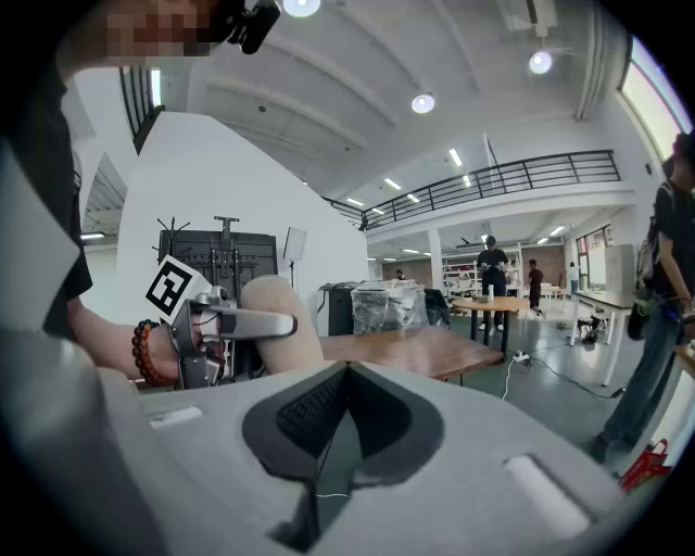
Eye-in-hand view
How far away from the viewer does pixel (458, 214) sit?
A) 0.85 m B) 1.68 m C) 6.50 m D) 3.30 m
D
Check whether pixel (235, 300) lies at a greater depth than pixel (402, 331).
A) No B) Yes
B
How distant is pixel (402, 331) from pixel (310, 216)?
A) 4.54 m B) 2.12 m C) 9.75 m D) 20.92 m
B
what depth is pixel (439, 172) at
A) 3.02 m B) 4.25 m
B
Is pixel (273, 240) less than 3 m out from the lens?
A) No B) Yes
B
